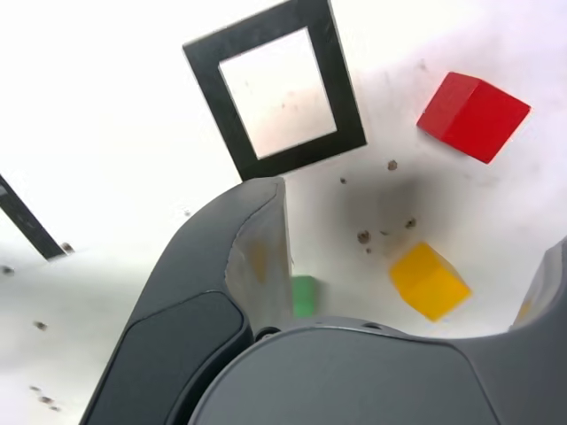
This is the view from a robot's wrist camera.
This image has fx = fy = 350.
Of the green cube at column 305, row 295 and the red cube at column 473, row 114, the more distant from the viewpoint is the green cube.
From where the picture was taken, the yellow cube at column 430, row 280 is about 26.8 cm away.
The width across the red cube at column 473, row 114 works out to 5.5 cm.
